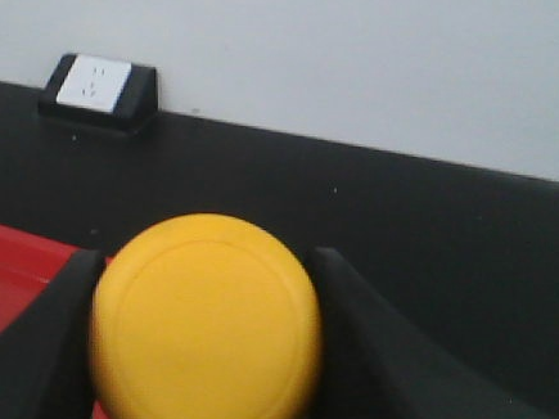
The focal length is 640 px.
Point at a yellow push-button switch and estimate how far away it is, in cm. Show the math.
Pixel: (206, 333)
Edge pixels: (91, 340), (319, 340)
Span in the image = 319 - 91 = 228 px
Actual span ≈ 3.7 cm
Depth = focal length * actual span / span in the image = 640 * 3.7 / 228 = 10.4 cm
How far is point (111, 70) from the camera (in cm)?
90.3
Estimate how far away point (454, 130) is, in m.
0.81
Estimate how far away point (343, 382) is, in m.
0.09
